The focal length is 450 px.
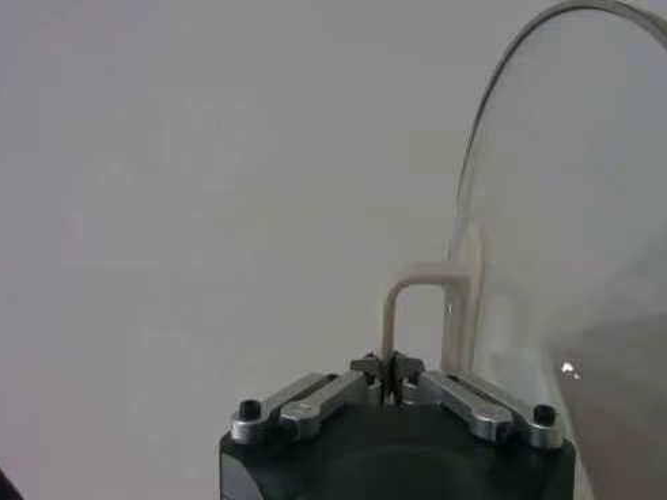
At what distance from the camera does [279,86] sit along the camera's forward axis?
0.54 meters

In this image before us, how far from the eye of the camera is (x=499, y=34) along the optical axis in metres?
0.46

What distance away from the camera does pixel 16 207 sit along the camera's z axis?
0.67 meters

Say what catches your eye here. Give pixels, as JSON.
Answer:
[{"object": "cover", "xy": [609, 231]}]

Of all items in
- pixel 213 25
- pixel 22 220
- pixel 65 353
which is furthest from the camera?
pixel 65 353

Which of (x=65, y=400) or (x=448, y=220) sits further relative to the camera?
(x=65, y=400)

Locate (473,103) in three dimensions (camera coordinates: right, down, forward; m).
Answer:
(0.161, -0.167, 0.501)

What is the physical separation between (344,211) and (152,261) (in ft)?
0.99

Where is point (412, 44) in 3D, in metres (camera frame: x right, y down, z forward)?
(0.088, -0.229, 0.491)

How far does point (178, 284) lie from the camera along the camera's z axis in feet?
2.31

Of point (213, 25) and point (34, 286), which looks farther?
point (34, 286)

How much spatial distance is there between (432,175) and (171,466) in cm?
76.2

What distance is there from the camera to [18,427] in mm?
860

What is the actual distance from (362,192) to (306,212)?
84 millimetres

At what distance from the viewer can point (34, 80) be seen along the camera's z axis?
0.59m

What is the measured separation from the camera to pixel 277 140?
574mm

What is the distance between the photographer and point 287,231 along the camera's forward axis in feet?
2.10

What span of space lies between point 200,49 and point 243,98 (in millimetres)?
71
